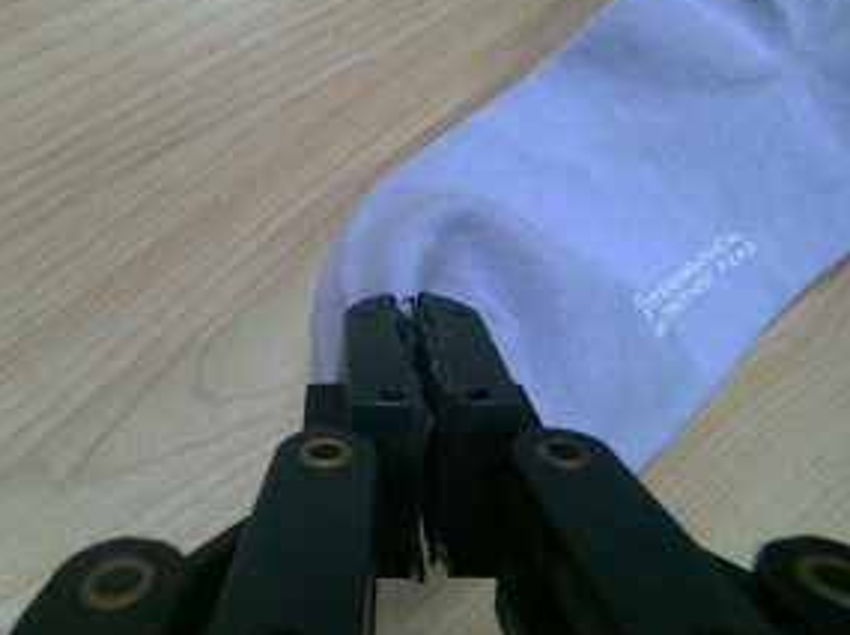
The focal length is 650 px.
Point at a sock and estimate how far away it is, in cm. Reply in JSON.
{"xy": [738, 126], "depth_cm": 16.8}
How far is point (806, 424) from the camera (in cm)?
14.7
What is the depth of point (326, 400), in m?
0.091
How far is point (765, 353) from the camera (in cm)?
15.3
